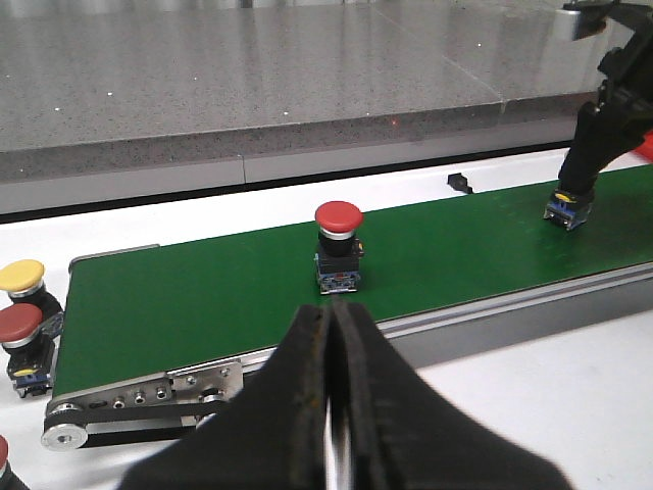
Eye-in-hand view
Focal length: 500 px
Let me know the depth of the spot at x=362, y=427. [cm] It's about 7.0 centimetres away.
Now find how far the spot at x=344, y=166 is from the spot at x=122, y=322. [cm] 39.5 centimetres
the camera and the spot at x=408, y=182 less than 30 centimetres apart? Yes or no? No.
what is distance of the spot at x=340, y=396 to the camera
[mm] About 108 millimetres from the camera.
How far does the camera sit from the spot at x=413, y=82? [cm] Around 75.8 centimetres.
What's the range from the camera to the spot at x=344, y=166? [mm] Roughly 711 millimetres from the viewpoint.
